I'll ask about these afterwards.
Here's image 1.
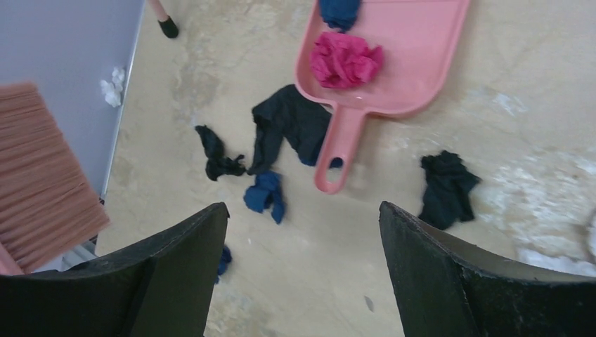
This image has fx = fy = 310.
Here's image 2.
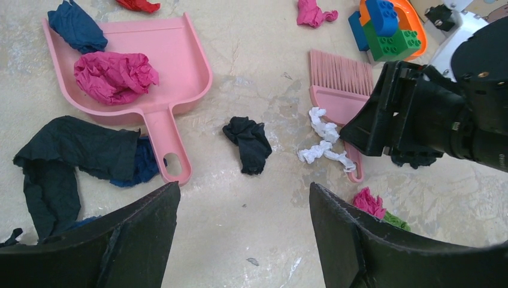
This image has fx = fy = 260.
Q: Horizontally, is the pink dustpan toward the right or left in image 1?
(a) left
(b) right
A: b
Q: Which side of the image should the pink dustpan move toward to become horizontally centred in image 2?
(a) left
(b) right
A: b
